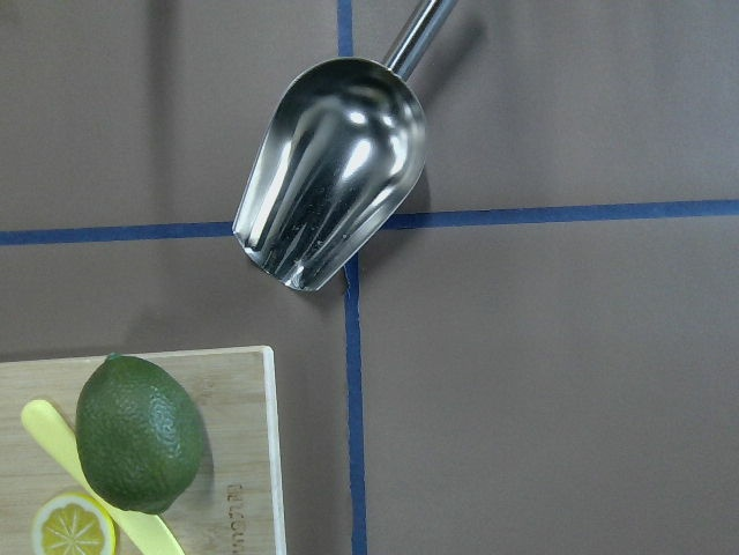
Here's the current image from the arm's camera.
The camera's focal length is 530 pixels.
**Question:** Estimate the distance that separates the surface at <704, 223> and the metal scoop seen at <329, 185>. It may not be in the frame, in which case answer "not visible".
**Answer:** 24.4 centimetres

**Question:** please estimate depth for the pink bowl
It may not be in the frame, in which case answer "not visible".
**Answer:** not visible

